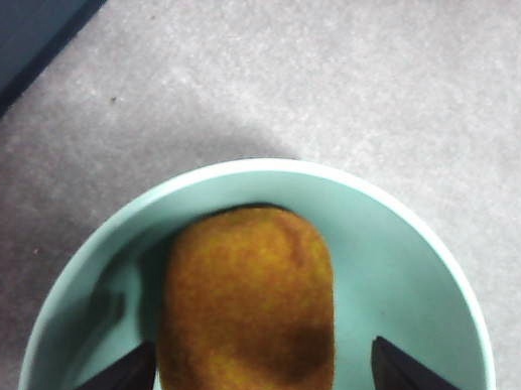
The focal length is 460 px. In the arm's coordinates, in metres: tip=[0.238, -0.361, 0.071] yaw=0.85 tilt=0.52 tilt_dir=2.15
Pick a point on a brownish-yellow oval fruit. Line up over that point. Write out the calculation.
Brownish-yellow oval fruit: at (245, 338)
Going straight down, the gripper lands at: (269, 352)
Error right in the picture: about -0.007 m
Error up in the picture: about 0.005 m
Picture right, in the arm's axes = (cos(yaw), sin(yaw)) = (cos(0.85), sin(0.85)) = (0.660, 0.751)
Picture up, in the arm's axes = (-sin(yaw), cos(yaw)) = (-0.751, 0.660)
Move = error right * picture right + error up * picture up = -0.007 * (0.660, 0.751) + 0.005 * (-0.751, 0.660) = (-0.008, -0.002) m
Target = tip + move = (0.238, -0.361) + (-0.008, -0.002) = (0.230, -0.363) m
Distance to move = sqrt((-0.008)^2 + (-0.002)^2) = 0.008 m
Lined up already (within 0.02 m)? 0.008 < 0.02, so yes
